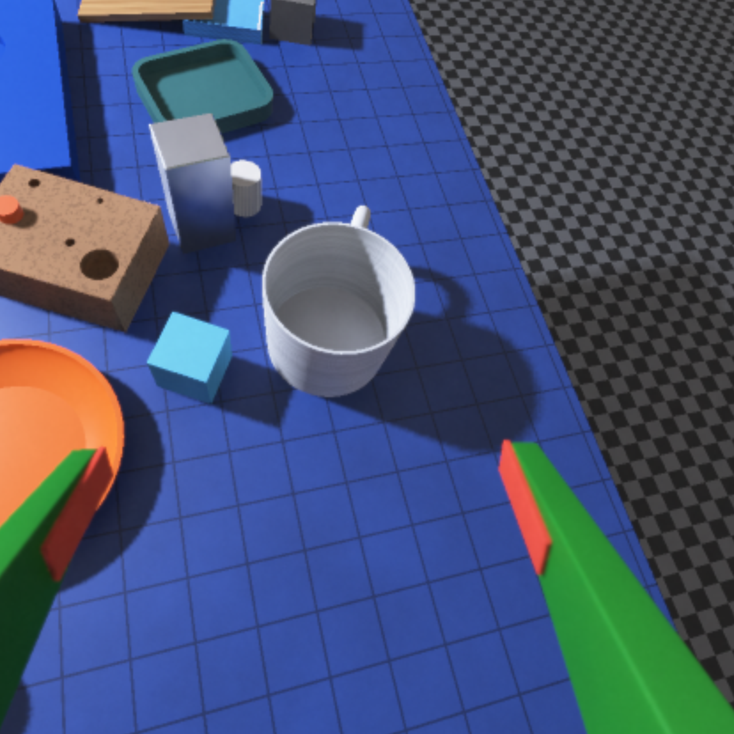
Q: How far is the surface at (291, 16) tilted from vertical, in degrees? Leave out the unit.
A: 0
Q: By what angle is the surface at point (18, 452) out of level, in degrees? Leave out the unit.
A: 0
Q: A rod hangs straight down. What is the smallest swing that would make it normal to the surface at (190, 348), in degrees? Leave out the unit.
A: 0
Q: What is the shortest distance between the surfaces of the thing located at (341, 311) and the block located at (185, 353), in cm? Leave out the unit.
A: 2
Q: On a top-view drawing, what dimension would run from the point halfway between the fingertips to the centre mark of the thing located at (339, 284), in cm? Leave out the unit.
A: 13
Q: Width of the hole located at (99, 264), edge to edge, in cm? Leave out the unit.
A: 2
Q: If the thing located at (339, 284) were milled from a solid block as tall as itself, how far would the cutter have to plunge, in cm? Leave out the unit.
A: 6
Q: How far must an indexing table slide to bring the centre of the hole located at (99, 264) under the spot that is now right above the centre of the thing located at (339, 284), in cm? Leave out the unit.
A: 14
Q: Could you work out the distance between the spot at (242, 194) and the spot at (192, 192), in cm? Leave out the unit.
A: 5
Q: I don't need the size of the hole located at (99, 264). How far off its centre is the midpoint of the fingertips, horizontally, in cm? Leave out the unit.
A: 19
